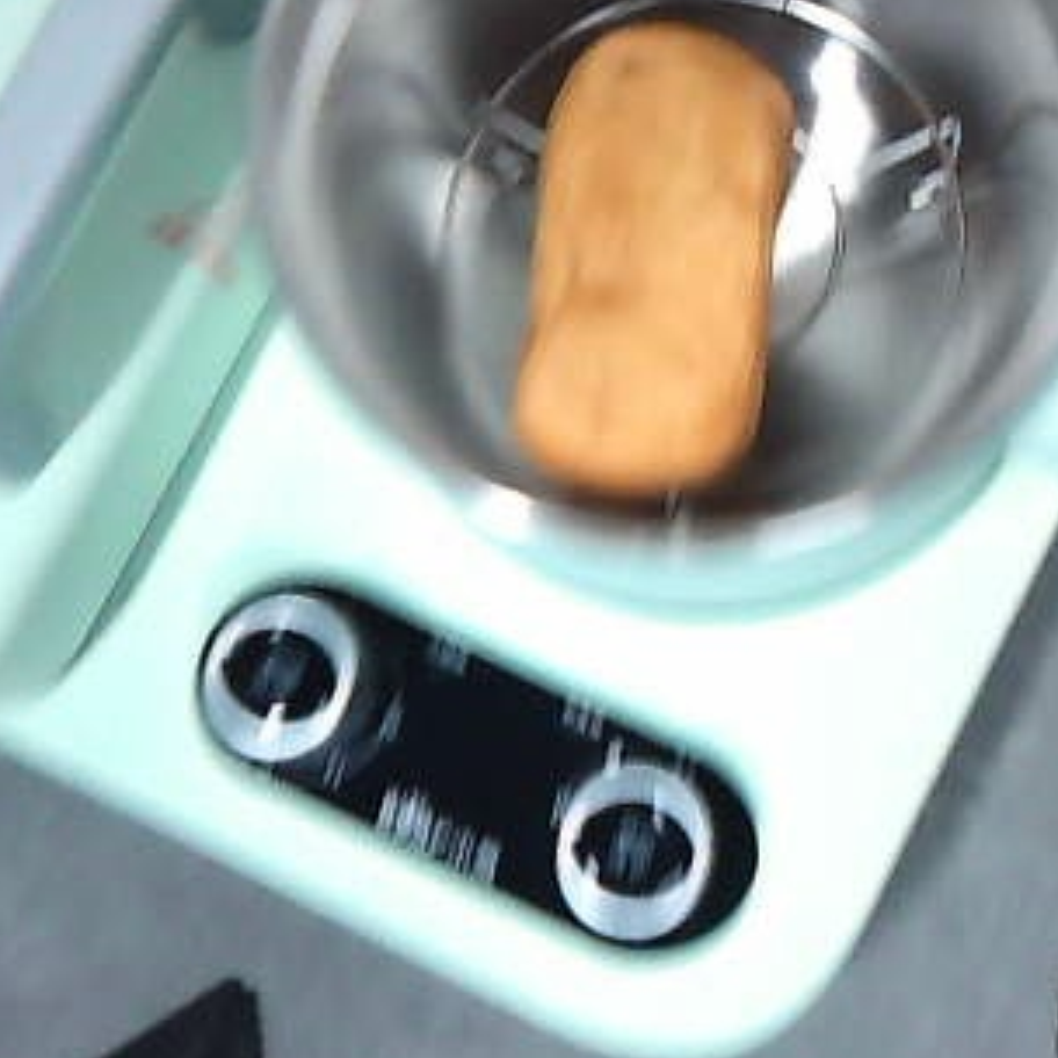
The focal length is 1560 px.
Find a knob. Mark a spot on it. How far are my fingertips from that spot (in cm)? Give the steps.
Where the fingertips would meet: pixel (670, 1029), depth ~ 12.3 cm
Knob: pixel (635, 847), depth ~ 32.8 cm
Ahead = object depth - fingertip depth = 32.8 - 12.3 = 20.5 cm
Right of the fingertips ~ -0.6 cm
Down from the fingertips ~ 1.1 cm
Total distance = sqrt(ahead**2 + right**2 + down**2) = sqrt(20.5**2 + (-0.6)**2 + 1.1**2) = 20.5 cm
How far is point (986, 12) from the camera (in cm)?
28.2
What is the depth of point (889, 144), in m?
0.304
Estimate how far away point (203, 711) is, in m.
0.352
